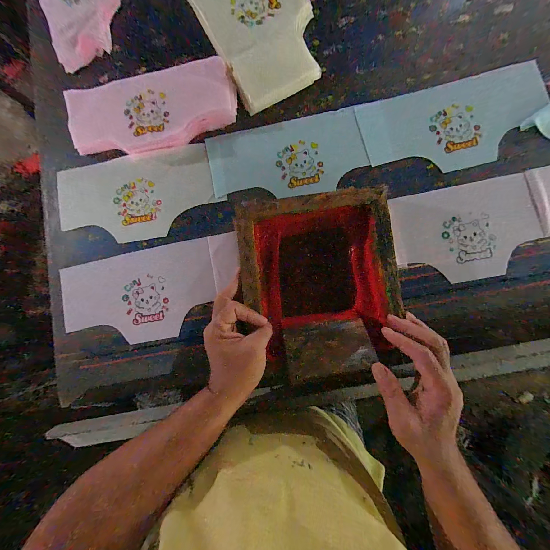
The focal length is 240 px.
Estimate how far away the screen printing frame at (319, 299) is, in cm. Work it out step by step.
Opposite edges: (323, 193), (323, 384)
Real span ≈ 29.6 cm
Apparent span = 384 - 193 = 191 px
Distance = focal length × real span / apparent span = 240 × 29.6 / 191 = 37.2 cm
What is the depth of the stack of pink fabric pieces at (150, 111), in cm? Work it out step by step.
Opposite edges: (69, 131), (236, 92)
Real span ≈ 30.5 cm
Apparent span = √((236 - 69)² + (131 - 92)²) = 171 px
Distance = focal length × real span / apparent span = 240 × 30.5 / 171 = 42.8 cm
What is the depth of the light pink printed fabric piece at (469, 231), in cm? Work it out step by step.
Opposite edges: (394, 248), (549, 215)
Real span ≈ 25.7 cm
Apparent span = √((549 - 394)² + (248 - 215)²) = 158 px
Distance = focal length × real span / apparent span = 240 × 25.7 / 158 = 39.0 cm
